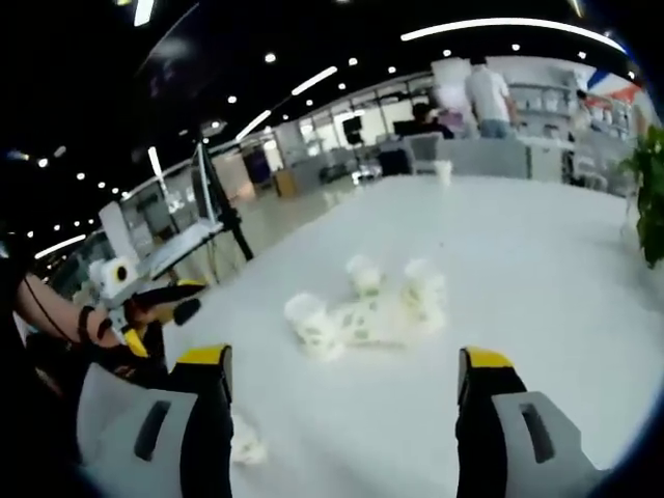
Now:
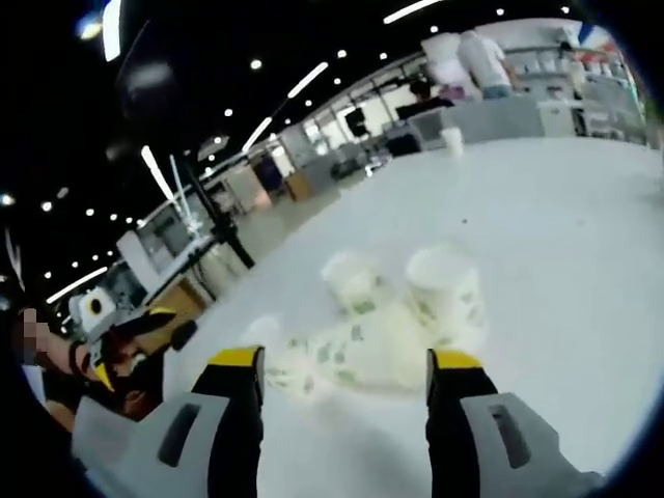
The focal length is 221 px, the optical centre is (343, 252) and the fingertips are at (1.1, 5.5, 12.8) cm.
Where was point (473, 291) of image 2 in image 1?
[442, 288]
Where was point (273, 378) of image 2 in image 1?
[309, 336]
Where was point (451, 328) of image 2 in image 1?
[427, 308]
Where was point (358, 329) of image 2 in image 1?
[373, 303]
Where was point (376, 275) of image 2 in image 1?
[382, 273]
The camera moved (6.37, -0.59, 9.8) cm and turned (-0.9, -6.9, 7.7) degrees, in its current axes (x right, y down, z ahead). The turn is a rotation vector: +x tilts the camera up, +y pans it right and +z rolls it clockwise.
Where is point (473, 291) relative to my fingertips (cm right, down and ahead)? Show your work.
Match in image 1: (442, 288)
Lens distortion: too large to triangulate
Depth ≈ 13.4 cm
Right of the camera ≈ 9.1 cm
Down from the camera ≈ 2.7 cm
From the fingertips = (right, down, depth) − fingertips = (9.1, 2.7, 13.4) − (1.1, 5.5, 12.8) = (8.0, -2.8, 0.6) cm
Would closing now pinch that exact spot? no
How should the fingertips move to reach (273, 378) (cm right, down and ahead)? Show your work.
Match in image 1: (309, 336)
Lens distortion: too large to triangulate
Depth ≈ 16.1 cm
Right of the camera ≈ -6.1 cm
Down from the camera ≈ 10.8 cm
From the fingertips = (right, down, depth) − fingertips = (-6.1, 10.8, 16.1) − (1.1, 5.5, 12.8) = (-7.2, 5.3, 3.3) cm
Would closing now pinch that exact spot? no
